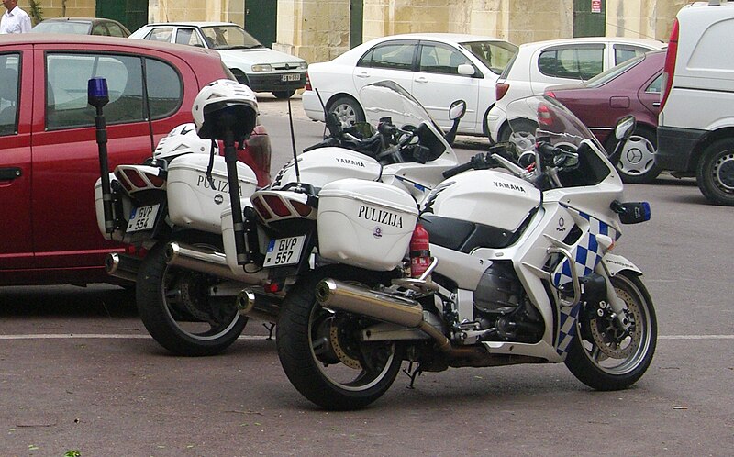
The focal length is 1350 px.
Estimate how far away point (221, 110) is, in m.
6.383
